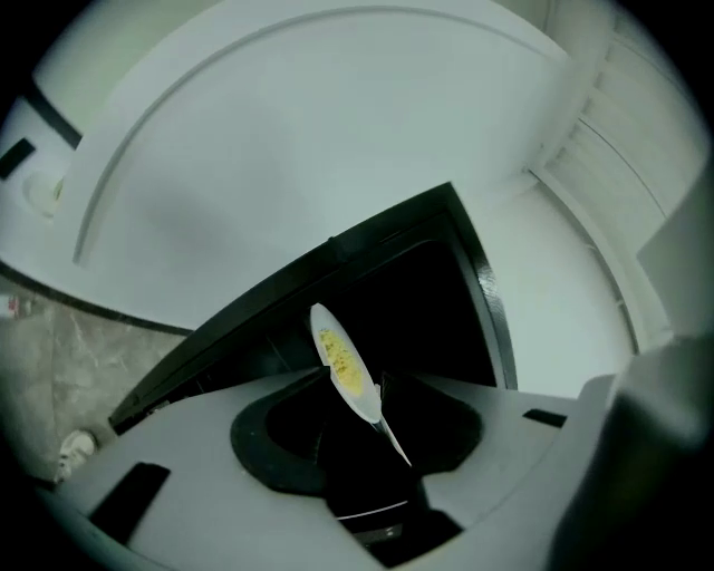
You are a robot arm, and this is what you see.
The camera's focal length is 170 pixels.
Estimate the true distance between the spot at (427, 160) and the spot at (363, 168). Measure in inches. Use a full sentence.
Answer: Measured in 3D, the distance from the spot at (427, 160) to the spot at (363, 168) is 11.4 inches.
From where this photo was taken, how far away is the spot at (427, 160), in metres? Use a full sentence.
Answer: In camera coordinates, the spot at (427, 160) has a depth of 0.548 metres.
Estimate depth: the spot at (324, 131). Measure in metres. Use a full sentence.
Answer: The spot at (324, 131) lies at roughly 0.333 metres from the camera.
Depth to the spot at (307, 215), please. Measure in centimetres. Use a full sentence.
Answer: The distance between the lens and the spot at (307, 215) is 53.8 centimetres.
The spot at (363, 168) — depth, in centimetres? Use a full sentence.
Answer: From the viewpoint of this photo, the spot at (363, 168) is 48.2 centimetres away.
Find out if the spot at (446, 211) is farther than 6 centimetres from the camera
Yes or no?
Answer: yes
